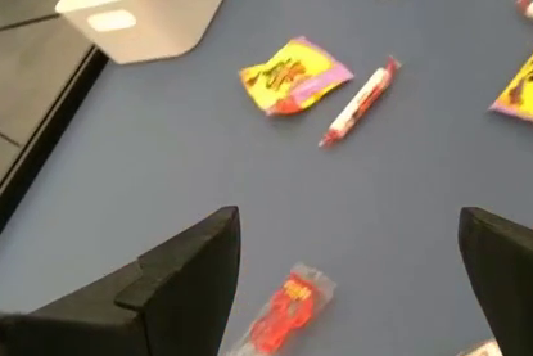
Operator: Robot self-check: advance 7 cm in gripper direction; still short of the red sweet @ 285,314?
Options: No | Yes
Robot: Yes
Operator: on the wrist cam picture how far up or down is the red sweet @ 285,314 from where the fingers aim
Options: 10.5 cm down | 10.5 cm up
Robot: 10.5 cm down
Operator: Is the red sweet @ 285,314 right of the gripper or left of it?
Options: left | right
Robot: left
